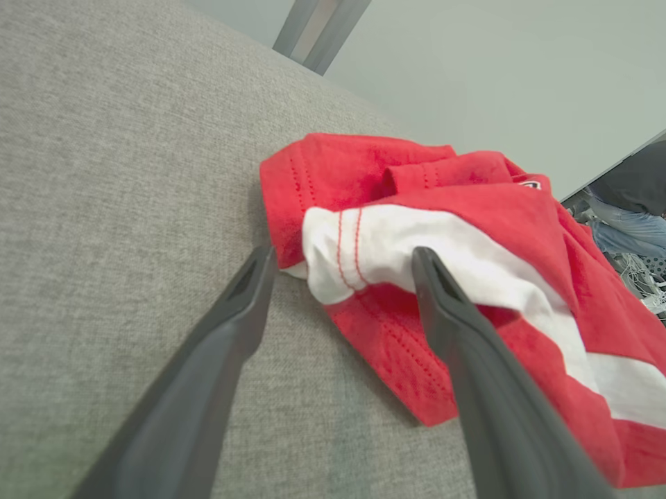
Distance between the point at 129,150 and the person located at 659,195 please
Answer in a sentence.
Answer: It comes to 2406 millimetres.
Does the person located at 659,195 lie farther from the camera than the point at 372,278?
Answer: yes
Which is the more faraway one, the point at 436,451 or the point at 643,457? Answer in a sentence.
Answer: The point at 643,457 is deeper.
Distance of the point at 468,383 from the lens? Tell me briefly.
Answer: Around 68 millimetres.
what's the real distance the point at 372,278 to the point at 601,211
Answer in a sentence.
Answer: That's roughly 2306 millimetres.
